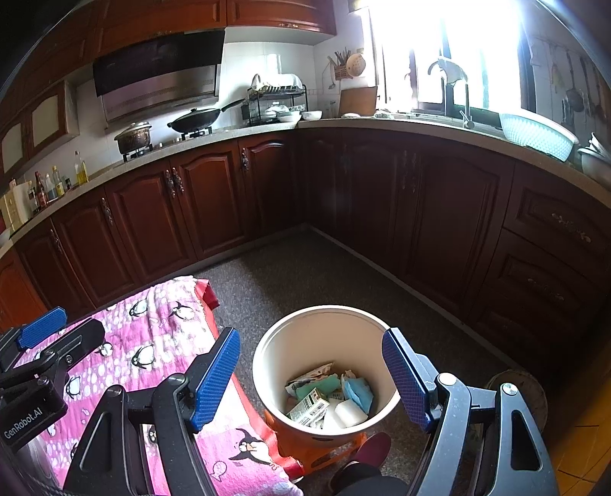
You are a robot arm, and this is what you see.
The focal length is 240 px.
Input: How far is point (364, 74) from me, looking through this camera?
(A) 0.79 m
(B) 1.24 m
Output: (B)
Input: If I'm looking through this camera, how far away is point (317, 278)?
(A) 1.29 m
(B) 2.77 m
Output: (A)
Input: From the camera, how far is point (203, 431)?
(A) 0.19 m
(B) 0.10 m
Output: (A)
Input: Tell me which of point (487, 252) and point (338, 258) sits nearer to the lens.
(A) point (338, 258)
(B) point (487, 252)
Output: (B)
Input: farther from camera: point (283, 306) than point (339, 114)?
(A) No
(B) Yes
Output: (A)
Input: what's the real distance point (317, 278) to point (283, 306)
(A) 0.14 m
(B) 0.26 m
Output: (B)
